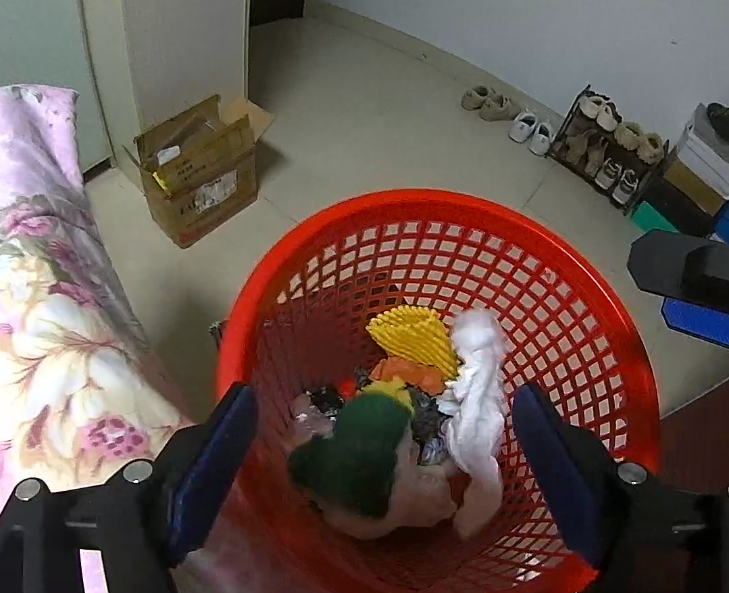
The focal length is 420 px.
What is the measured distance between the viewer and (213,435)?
87 millimetres

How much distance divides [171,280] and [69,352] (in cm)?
85.5

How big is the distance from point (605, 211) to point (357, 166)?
0.914 metres

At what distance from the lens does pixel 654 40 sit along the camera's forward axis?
1023 mm

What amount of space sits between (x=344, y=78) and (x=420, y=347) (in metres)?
1.538

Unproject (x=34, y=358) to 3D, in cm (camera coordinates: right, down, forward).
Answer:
(-12.0, 2.3, 11.5)

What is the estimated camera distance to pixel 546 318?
235 millimetres

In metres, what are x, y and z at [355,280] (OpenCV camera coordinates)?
(-0.005, -0.009, 0.237)

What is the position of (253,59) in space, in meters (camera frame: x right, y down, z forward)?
(-0.483, -0.998, 1.517)

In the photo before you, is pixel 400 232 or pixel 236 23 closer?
pixel 400 232

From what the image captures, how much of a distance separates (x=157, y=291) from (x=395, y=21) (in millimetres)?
1647

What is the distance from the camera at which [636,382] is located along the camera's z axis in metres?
0.178

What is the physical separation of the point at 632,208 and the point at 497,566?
155.2cm

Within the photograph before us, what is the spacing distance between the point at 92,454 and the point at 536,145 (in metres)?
1.623

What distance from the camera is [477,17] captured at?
56.42 inches

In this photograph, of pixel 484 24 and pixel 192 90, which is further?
pixel 484 24

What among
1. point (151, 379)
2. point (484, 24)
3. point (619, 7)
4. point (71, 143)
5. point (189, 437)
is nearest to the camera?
point (189, 437)

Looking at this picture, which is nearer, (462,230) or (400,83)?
(462,230)

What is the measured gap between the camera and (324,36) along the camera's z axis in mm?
1735

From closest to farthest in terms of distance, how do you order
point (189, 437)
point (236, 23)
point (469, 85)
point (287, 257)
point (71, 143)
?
1. point (189, 437)
2. point (287, 257)
3. point (71, 143)
4. point (236, 23)
5. point (469, 85)

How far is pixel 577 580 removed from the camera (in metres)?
0.116

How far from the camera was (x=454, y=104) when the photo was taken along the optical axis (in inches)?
60.14

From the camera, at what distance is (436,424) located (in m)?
0.263
